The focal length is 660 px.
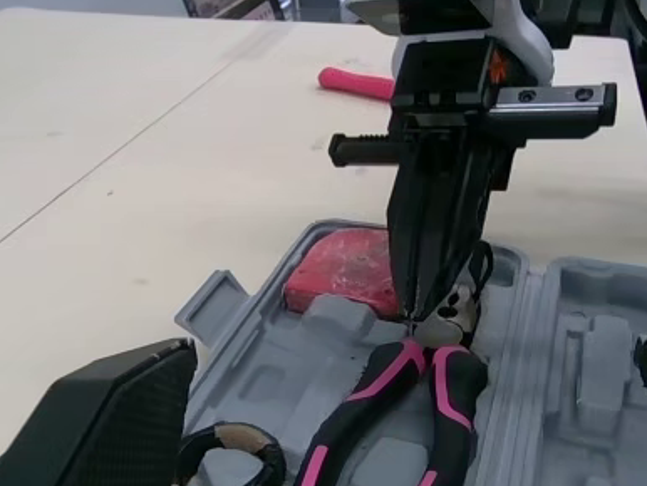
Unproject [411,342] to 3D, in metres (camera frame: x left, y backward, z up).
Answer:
(-0.038, -0.279, -0.043)

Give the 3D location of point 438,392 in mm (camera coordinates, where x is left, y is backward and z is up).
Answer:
(-45, -254, -59)

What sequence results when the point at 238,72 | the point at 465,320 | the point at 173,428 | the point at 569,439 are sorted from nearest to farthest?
1. the point at 173,428
2. the point at 569,439
3. the point at 465,320
4. the point at 238,72

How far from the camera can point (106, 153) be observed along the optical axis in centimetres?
51.8

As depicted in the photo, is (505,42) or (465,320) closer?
(505,42)

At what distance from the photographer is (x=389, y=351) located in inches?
10.72

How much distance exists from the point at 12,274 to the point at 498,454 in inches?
11.38

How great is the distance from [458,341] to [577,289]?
0.261 ft

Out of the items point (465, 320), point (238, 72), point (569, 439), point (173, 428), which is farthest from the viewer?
point (238, 72)

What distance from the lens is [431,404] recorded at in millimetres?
260

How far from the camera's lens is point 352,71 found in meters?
0.660

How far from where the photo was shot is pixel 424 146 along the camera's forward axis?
252mm

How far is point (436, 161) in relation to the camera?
0.250 metres

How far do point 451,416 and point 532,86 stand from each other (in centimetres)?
13.3

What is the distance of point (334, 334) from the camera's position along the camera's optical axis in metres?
0.299

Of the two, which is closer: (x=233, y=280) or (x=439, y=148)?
(x=439, y=148)

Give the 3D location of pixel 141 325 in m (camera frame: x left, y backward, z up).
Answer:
(0.092, -0.336, -0.042)

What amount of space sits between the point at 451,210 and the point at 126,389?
179mm

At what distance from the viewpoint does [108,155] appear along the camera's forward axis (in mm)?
515

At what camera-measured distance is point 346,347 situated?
0.292 m

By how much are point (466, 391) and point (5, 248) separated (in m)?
0.295

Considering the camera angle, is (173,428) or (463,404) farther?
(463,404)

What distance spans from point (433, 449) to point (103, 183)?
332 millimetres
